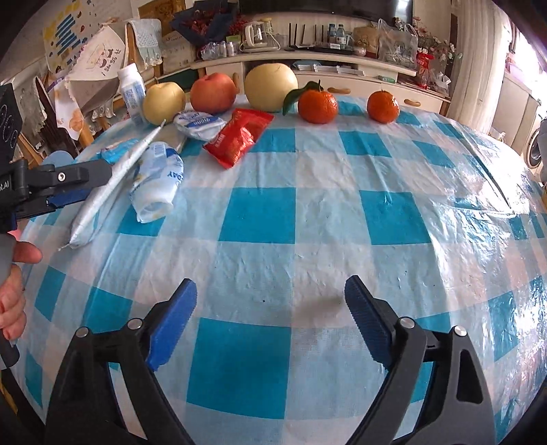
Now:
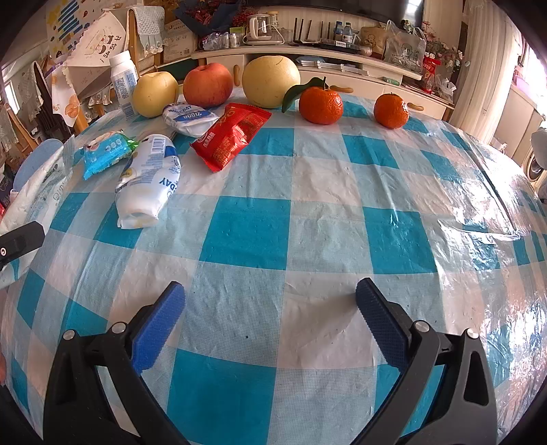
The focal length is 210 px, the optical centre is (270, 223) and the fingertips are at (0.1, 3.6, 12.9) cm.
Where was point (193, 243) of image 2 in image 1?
[212, 227]
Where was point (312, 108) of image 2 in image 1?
[310, 109]
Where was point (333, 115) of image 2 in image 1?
[329, 114]
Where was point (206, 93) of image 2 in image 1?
[213, 101]
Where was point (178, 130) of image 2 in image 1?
[190, 135]
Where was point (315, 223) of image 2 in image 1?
[317, 204]
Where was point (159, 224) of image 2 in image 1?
[180, 214]
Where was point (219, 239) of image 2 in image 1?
[235, 222]
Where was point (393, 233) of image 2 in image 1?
[388, 210]
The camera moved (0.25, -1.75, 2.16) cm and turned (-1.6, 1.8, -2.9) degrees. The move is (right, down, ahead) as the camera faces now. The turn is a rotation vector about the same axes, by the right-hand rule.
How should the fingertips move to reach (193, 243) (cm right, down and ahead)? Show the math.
Same point in image 1: (212, 227)
Lens distortion: small
Corrected for the turn = (212, 227) rotated by (1.6, -1.8, 2.9) degrees = (205, 218)
Parallax in y = 218 − 243 = -25 px
Pixels from centre = 218 − 223 = -5 px
Depth = (focal length × move down − pixels from centre × move ahead) / parallax = (210 × (-1.75) − (-5) × 2.16) / (-25) = (-367.5 − (-10.8)) / (-25) = -356.7 / (-25) = 14.3 cm
Right of the camera ≈ -5.5 cm
Down from the camera ≈ 1.4 cm
From the fingertips = (right, down, depth) − fingertips = (-5.5, 1.4, 14.3) − (0.1, 3.6, 12.9) = (-5.6, -2.2, 1.4) cm
Between the fingers? no
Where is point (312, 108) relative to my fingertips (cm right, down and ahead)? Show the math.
Same point in image 1: (310, 109)
Lens distortion: too large to triangulate
Depth ≈ 21.5 cm
Right of the camera ≈ 4.9 cm
Down from the camera ≈ -13.4 cm
From the fingertips = (right, down, depth) − fingertips = (4.9, -13.4, 21.5) − (0.1, 3.6, 12.9) = (4.8, -17.0, 8.6) cm
Between the fingers? no
